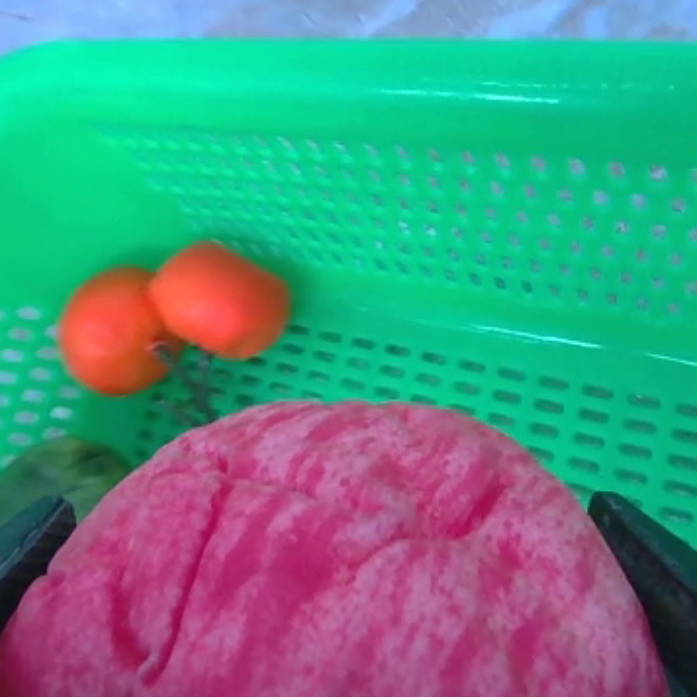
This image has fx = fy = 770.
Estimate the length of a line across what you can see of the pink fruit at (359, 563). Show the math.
Actual size ≈ 5.5 cm
Endpoints: (53, 563), (613, 563)
Apparent size = 613 - 53 = 560 px
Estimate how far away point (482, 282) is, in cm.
20.3
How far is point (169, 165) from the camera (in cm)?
20.8
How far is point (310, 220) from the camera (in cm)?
20.7
